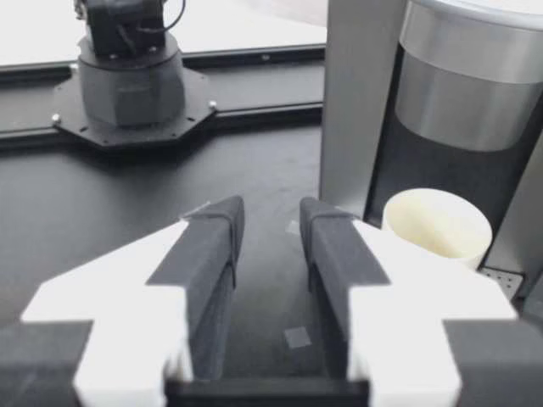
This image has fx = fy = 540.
How far away from the viewer does point [109, 279] sit? (Unit: cm) Reply in plain English.
Answer:
7.3 cm from the camera.
Let me check the distance from point [443, 21] to point [506, 224]. (Unit: cm) Reply in plain English.
Answer:
The distance is about 22.3 cm.
If I'm looking through this camera, how far away is point [28, 264]? (Unit: cm) Reply in plain English.
Answer:
That's 51.4 cm.
From the camera, how far is point [176, 149]? (Unit: cm) Reply in plain English.
Answer:
The camera is 66.8 cm from point [176, 149].
Point [506, 224] or point [443, 21], farther from camera? Reply in plain English.
Answer:
Point [506, 224] lies farther out.
What's the range from the camera to point [358, 212]? (Unit: cm) Reply in plain English.
Answer:
Roughly 52.2 cm.
Is point [259, 69] less than 60 cm away from where the picture was taken?
Answer:
no
